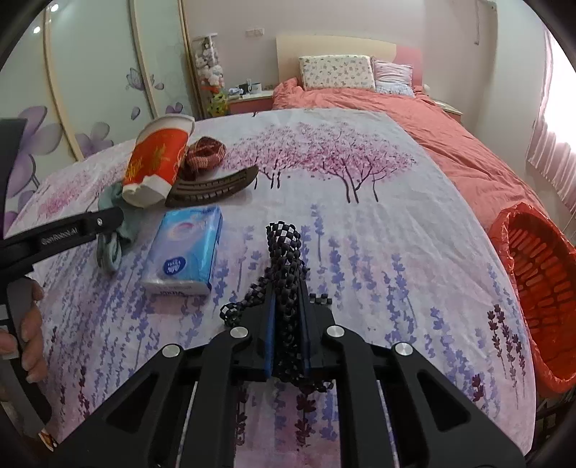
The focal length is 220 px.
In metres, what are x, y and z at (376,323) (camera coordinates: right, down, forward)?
(0.053, 0.054, 0.119)

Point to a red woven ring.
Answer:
(205, 152)

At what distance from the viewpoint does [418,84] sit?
5.328 feet

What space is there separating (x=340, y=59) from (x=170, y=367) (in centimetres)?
221.7

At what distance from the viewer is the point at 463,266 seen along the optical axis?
5.33 inches

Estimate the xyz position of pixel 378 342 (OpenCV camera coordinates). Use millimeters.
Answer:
(52, 63, 111)

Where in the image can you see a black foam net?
(284, 252)

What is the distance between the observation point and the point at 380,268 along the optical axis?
14.6 cm

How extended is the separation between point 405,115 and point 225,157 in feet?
4.73

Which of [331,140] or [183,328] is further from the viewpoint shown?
[331,140]

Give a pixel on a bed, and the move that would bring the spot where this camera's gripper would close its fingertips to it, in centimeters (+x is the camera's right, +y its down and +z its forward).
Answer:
(414, 108), offset (96.8, -100.8, 117.5)

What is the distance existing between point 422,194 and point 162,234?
244mm

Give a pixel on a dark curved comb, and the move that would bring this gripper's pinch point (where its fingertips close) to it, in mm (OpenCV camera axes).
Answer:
(212,187), offset (-76, -84, 81)

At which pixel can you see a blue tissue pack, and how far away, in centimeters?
(187, 248), 14.2 centimeters

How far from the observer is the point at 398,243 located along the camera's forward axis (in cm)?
15.8

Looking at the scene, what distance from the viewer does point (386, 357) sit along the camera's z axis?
67 mm

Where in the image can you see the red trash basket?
(539, 266)

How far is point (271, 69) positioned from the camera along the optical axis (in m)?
1.75

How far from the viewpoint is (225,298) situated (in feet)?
0.46

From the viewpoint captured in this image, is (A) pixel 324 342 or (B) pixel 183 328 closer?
(A) pixel 324 342

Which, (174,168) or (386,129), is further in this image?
(386,129)

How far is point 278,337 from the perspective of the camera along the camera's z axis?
0.326ft

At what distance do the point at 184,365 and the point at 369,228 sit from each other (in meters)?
0.16
